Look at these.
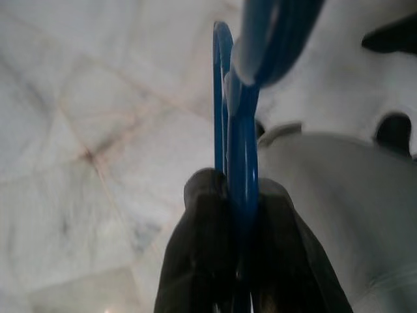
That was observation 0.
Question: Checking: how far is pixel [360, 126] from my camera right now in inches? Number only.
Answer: 23.5

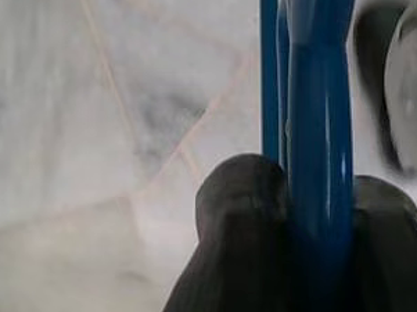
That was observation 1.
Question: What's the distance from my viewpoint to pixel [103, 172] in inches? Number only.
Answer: 27.0

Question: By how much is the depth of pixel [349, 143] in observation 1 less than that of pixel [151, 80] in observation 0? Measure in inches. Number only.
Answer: 21.7

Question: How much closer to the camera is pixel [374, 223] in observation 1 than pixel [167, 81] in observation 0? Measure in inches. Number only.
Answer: 21.6

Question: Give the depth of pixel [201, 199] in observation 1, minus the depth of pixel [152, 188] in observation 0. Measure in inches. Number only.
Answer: -22.6

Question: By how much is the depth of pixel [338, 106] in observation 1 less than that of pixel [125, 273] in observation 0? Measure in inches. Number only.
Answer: 25.2

